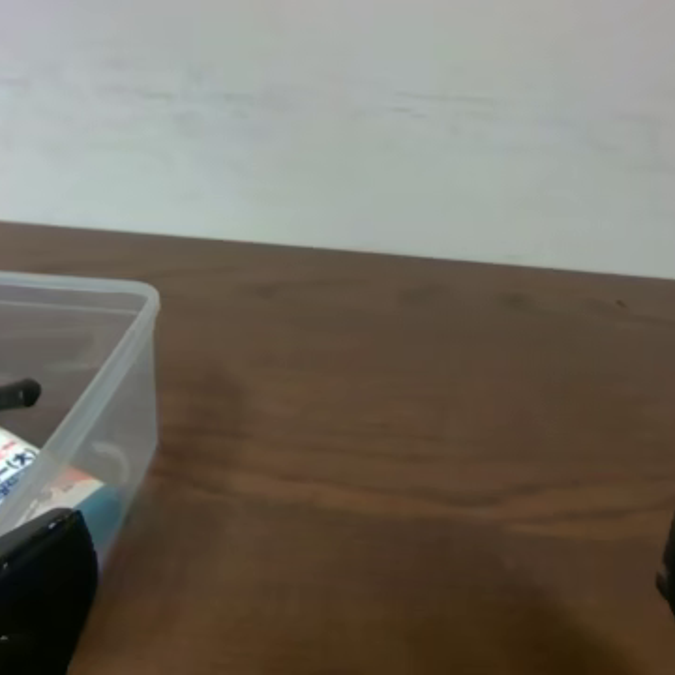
- fingertips to the black-handled screwdriver along approach axis: 19.0 centimetres
- required lateral move for the black-handled screwdriver: left
